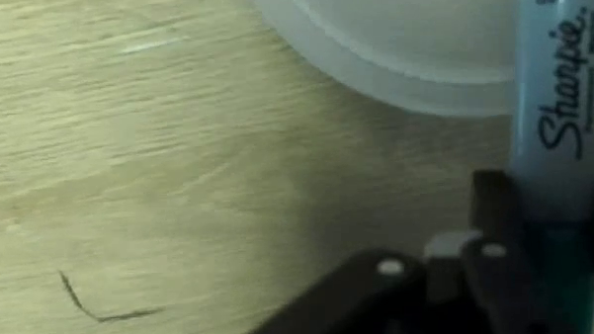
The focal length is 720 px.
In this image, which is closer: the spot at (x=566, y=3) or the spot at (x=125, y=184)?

spot at (x=566, y=3)

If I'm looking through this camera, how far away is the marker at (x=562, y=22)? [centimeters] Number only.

14.7

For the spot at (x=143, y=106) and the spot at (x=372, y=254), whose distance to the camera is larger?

spot at (x=143, y=106)

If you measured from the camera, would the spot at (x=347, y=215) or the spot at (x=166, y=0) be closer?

spot at (x=166, y=0)

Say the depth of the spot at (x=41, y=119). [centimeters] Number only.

25.5

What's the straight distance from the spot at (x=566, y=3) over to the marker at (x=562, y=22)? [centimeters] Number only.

0.4

